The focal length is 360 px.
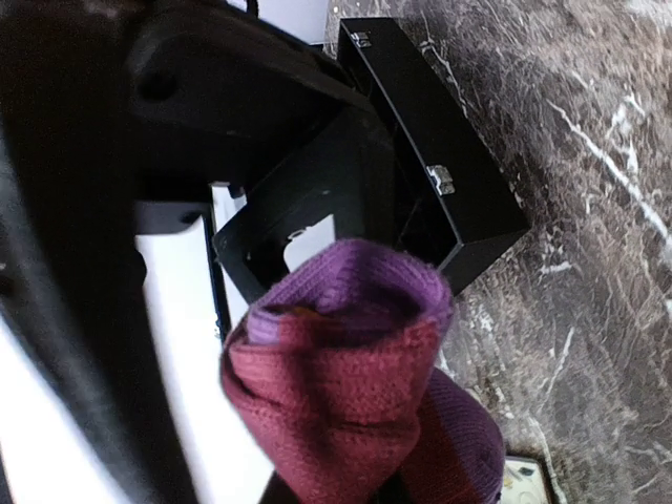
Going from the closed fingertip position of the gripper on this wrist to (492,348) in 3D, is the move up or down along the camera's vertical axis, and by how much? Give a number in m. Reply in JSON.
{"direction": "down", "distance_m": 0.056}

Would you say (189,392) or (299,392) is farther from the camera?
(189,392)

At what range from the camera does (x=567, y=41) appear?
0.609 ft

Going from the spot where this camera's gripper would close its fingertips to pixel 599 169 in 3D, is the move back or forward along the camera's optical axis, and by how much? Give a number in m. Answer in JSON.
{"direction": "forward", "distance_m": 0.104}

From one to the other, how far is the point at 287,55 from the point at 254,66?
0.046 feet

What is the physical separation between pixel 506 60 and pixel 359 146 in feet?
0.869

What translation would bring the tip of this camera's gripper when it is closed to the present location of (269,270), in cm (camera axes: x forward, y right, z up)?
(2.2, -2.1, 4.9)

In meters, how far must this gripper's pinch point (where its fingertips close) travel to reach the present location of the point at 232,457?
0.585

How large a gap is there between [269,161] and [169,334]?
1.989ft

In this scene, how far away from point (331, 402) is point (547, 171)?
27.5 centimetres

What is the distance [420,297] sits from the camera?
67 mm

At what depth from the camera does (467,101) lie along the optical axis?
13.00 inches

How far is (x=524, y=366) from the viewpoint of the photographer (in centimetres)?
32.5

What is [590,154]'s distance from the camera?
0.201 metres

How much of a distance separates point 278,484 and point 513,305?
0.337 m

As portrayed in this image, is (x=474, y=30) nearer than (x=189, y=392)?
Yes

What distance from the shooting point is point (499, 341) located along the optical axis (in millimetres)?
369

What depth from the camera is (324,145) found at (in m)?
0.092

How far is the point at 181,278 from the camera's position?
0.654 metres

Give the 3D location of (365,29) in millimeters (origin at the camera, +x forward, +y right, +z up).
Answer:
(398, 49, 285)

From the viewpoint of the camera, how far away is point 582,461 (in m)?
0.238

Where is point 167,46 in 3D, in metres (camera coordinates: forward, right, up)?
(0.048, -0.026, 0.034)

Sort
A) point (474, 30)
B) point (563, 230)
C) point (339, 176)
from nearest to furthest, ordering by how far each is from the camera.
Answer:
point (339, 176)
point (563, 230)
point (474, 30)

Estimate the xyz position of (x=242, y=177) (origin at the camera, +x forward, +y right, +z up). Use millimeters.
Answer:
(114, -28, 25)

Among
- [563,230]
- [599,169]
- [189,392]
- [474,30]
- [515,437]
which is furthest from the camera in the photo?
[189,392]

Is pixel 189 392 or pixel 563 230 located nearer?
pixel 563 230

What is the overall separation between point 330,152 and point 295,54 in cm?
2.7
